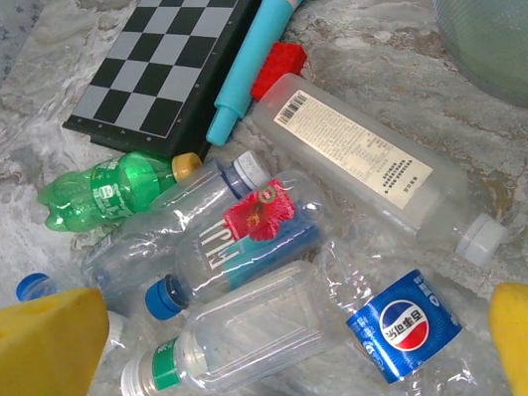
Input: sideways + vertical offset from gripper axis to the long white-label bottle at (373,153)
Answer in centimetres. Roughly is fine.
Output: right 5 / down 4
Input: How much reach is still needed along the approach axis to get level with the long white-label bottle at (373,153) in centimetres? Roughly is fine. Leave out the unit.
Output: 17
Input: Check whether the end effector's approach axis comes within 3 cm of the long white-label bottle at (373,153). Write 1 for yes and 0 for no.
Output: 0
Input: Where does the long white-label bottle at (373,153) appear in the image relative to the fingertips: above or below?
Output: above
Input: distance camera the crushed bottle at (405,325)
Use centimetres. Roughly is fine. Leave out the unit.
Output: 21
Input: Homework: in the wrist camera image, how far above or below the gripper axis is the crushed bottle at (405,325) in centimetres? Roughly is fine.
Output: down 10
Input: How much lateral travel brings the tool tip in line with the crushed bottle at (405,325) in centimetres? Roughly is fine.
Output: right 6
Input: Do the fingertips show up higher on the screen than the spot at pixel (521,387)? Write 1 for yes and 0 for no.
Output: 1
